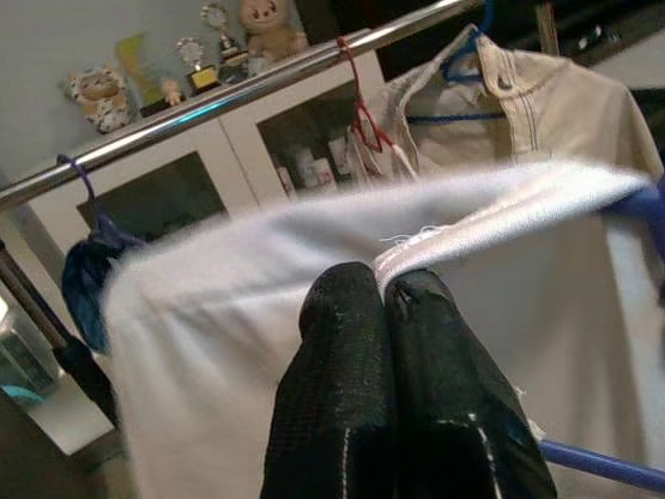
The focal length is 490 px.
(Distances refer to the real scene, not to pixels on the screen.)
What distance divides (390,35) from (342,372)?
552 millimetres

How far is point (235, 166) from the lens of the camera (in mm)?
917

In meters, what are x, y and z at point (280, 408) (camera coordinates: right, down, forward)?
(-0.007, 0.021, 0.065)

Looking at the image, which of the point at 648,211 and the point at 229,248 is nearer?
the point at 648,211

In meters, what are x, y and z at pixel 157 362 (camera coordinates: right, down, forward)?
(-0.057, 0.037, 0.157)

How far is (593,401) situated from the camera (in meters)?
0.110

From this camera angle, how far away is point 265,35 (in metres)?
1.132

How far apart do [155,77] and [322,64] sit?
28.77 inches

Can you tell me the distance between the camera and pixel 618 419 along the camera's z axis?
0.348 ft

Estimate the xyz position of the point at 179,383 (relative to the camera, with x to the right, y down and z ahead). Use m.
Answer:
(-0.049, 0.043, 0.155)

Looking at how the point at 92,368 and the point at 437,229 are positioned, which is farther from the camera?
the point at 92,368

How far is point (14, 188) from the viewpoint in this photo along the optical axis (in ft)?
1.641

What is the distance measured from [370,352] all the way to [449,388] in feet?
0.038

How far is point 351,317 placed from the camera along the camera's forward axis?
7.2 centimetres

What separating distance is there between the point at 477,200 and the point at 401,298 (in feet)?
0.132

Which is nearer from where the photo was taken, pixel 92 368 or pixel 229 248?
pixel 229 248

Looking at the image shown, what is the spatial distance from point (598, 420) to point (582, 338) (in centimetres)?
1.9

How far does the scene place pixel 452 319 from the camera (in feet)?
0.239

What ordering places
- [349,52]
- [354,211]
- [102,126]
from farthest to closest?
1. [102,126]
2. [349,52]
3. [354,211]

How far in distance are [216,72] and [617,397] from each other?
113.2cm

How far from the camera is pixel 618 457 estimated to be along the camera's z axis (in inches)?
4.15

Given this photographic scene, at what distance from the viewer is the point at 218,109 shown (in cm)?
52.3

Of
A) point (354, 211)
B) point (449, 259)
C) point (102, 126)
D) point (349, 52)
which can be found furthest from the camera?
point (102, 126)
